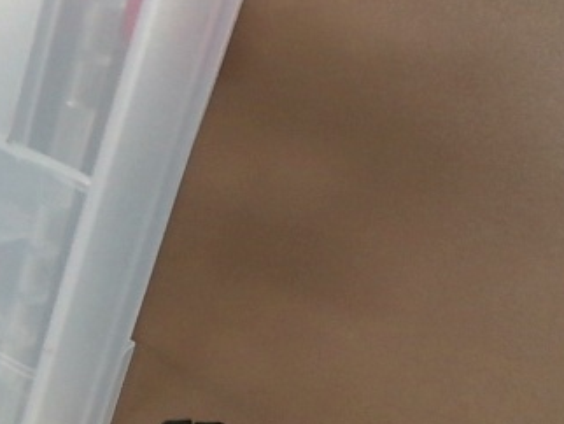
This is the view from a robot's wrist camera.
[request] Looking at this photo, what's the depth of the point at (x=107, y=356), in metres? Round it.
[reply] 0.24 metres.
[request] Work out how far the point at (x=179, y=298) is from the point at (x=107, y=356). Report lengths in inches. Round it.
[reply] 3 inches.
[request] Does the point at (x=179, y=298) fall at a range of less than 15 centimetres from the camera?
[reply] No.
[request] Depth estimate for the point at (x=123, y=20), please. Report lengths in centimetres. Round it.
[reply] 28 centimetres.
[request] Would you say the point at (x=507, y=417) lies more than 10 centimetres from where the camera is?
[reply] Yes.
